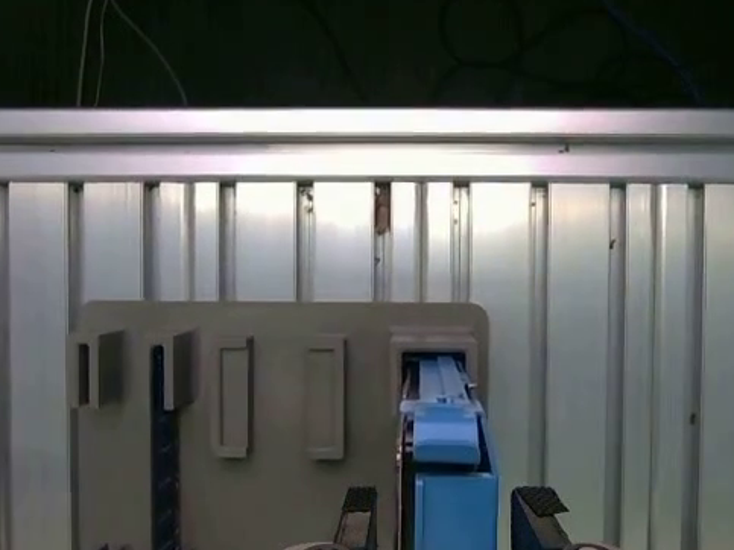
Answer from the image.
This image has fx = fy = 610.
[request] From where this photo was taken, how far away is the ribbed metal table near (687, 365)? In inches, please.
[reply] 11.7 in
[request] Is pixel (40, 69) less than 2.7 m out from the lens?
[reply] yes
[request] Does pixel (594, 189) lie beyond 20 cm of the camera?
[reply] yes
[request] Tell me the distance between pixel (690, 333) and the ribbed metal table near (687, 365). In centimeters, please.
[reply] 1.7 cm
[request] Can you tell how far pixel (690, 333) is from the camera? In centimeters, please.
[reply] 29.8 cm
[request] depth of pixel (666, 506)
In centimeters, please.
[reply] 29.9 cm
